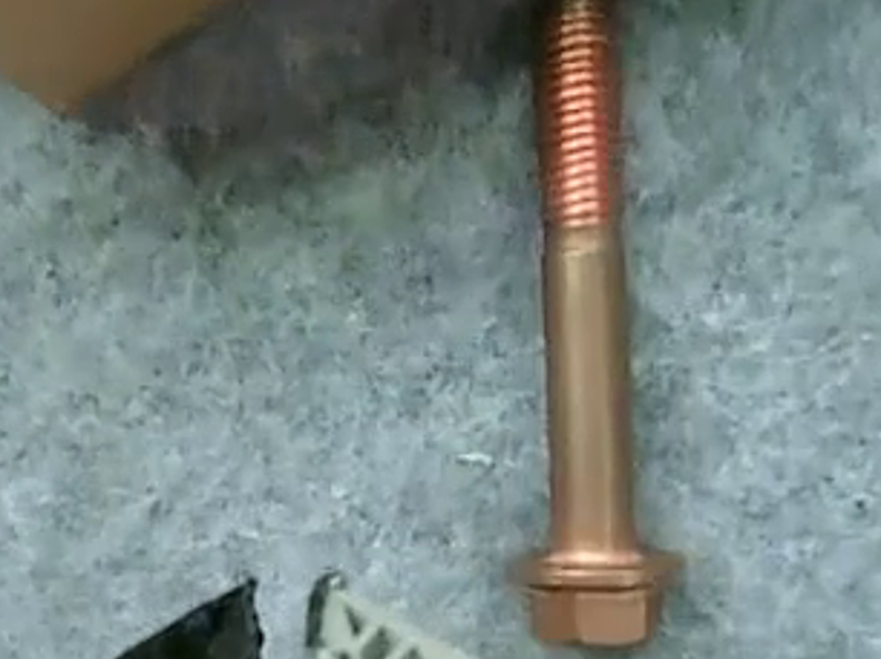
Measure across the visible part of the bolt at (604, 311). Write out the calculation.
Actual span ≈ 7.4 cm
Opposite edges: (595, 646), (613, 24)
Apparent span = sqrt((613 - 595)^2 + (646 - 24)^2) = 622 px
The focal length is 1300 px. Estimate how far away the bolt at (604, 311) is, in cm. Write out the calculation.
Depth = focal length * actual span / apparent span = 1300 * 7.4 / 622 = 15.5 cm
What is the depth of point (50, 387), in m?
0.167
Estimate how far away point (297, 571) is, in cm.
16.4
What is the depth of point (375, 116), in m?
0.160
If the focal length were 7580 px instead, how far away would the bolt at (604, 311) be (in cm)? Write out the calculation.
Depth = focal length * actual span / apparent span = 7580 * 7.4 / 622 = 90.2 cm
